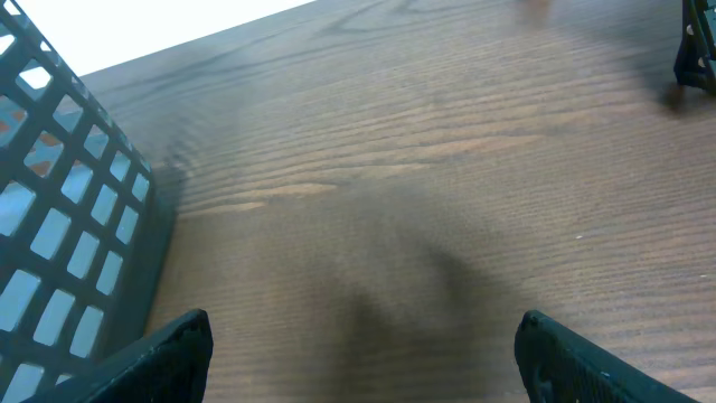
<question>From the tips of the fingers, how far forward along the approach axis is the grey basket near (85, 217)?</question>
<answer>0.11 m</answer>
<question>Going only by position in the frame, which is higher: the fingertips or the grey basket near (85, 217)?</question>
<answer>the grey basket near (85, 217)</answer>
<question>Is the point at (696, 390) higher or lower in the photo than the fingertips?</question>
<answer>lower</answer>
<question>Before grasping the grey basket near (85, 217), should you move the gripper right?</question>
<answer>no</answer>
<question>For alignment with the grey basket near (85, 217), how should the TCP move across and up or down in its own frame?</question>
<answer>left: 0.16 m / down: 0.03 m</answer>
